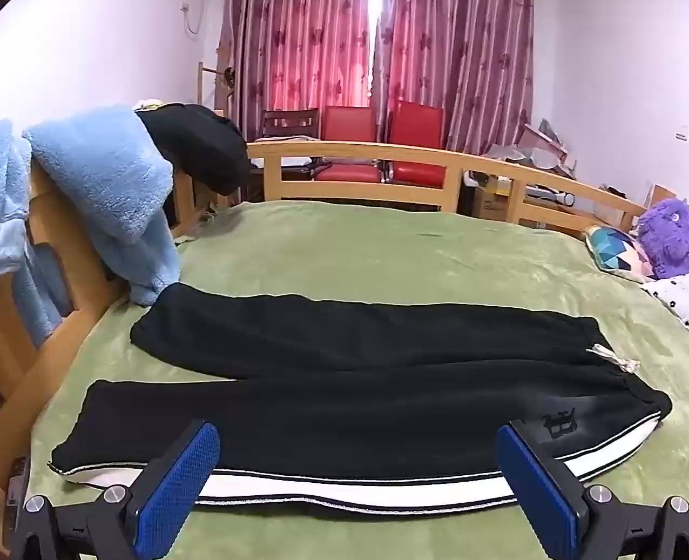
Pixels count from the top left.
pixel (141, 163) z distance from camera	20.0 inches
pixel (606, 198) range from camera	42.9 inches
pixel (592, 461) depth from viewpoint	11.9 inches
